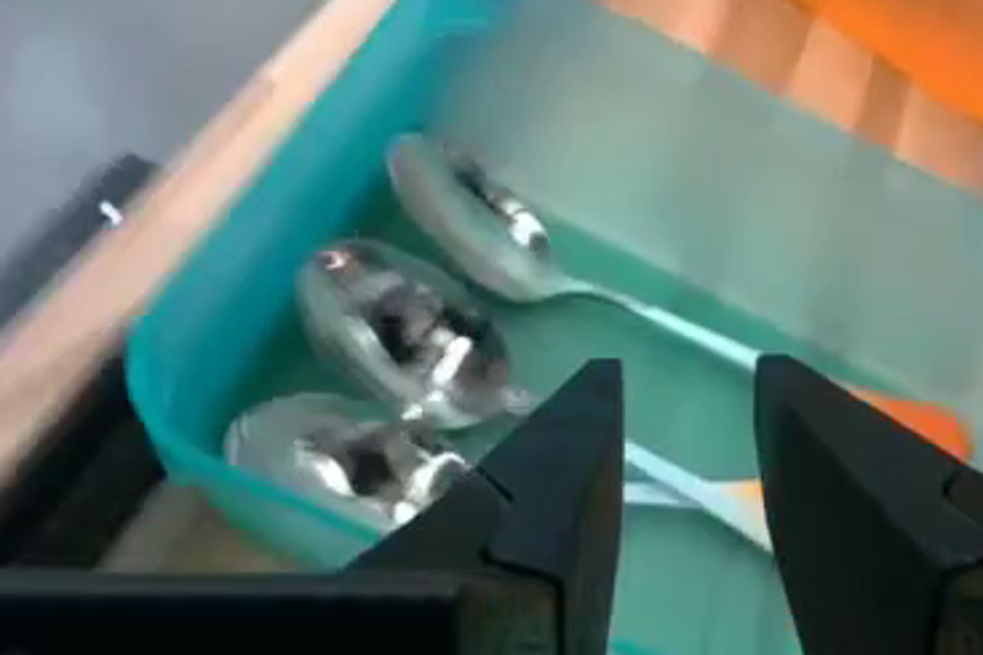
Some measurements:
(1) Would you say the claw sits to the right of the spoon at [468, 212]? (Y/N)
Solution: Y.
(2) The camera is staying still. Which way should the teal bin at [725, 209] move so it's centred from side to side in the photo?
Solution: Left.
